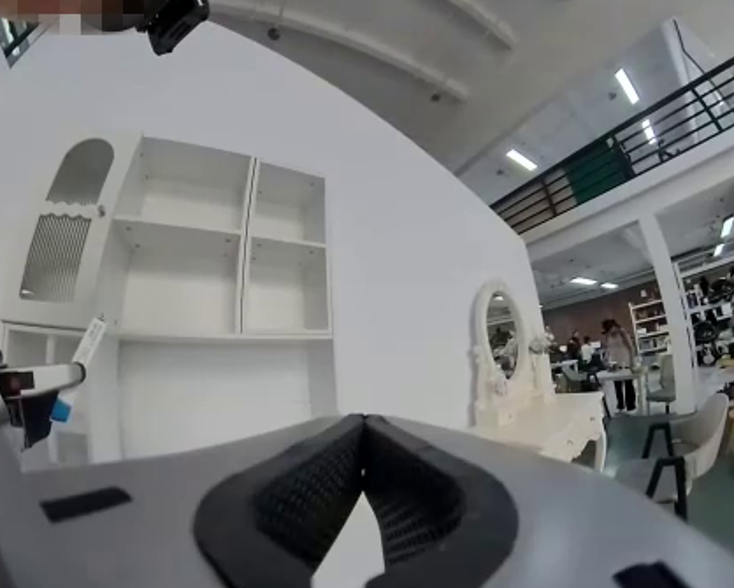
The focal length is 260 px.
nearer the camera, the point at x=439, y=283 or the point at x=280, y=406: the point at x=280, y=406
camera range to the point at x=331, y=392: 2.7 ft
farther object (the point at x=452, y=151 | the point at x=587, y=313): the point at x=587, y=313
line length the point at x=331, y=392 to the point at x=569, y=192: 13.9 ft
